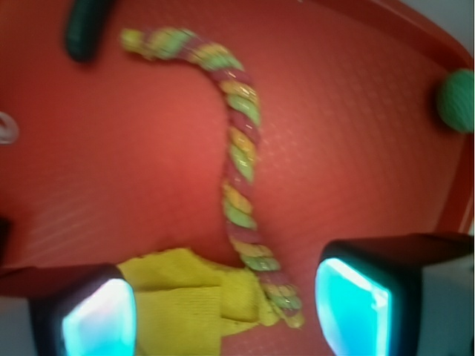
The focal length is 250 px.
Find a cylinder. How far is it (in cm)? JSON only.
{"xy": [85, 30], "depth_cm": 13.8}
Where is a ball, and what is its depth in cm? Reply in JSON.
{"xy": [456, 100], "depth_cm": 13.8}
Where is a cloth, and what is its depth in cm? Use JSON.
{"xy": [182, 300], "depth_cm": 15.2}
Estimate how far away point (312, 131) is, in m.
0.159
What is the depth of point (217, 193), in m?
0.160
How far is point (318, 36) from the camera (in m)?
0.154
